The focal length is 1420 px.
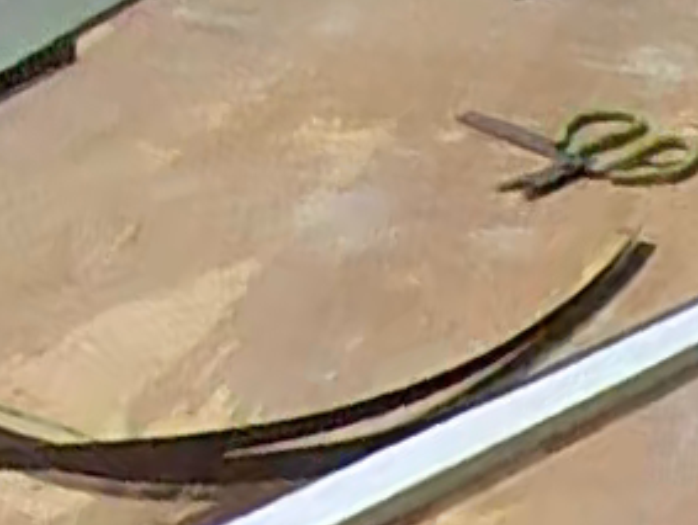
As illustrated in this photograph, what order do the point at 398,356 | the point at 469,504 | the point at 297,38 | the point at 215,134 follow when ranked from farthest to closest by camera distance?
the point at 297,38 → the point at 215,134 → the point at 398,356 → the point at 469,504

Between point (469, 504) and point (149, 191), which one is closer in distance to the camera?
point (469, 504)

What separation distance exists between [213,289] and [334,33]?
39.0 centimetres

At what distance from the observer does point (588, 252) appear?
100.6 cm

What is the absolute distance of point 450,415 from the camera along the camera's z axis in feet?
2.659

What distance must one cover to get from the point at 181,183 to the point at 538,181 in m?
0.264

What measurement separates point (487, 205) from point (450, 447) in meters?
0.294

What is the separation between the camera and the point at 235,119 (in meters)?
1.141

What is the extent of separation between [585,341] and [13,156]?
1.520 ft

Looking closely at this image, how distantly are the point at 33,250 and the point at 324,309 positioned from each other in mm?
209

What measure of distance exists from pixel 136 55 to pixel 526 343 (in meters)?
0.513

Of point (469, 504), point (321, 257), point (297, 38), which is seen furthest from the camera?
point (297, 38)

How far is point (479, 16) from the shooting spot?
125.9 centimetres

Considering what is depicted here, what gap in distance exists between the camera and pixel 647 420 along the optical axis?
2.677ft

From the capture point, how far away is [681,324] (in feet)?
2.808

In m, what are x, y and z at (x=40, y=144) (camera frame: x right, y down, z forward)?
(-0.233, -0.090, 1.098)

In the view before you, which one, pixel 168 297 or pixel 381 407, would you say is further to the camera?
pixel 168 297

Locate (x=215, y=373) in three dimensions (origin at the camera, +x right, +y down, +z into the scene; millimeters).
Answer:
(-79, 66, 862)

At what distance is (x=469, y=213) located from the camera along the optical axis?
102.8cm

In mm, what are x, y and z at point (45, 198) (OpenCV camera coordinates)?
(-216, -46, 1040)

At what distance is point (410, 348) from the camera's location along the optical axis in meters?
0.895

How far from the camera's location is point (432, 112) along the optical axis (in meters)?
1.162

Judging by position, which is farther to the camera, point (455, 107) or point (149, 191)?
point (455, 107)
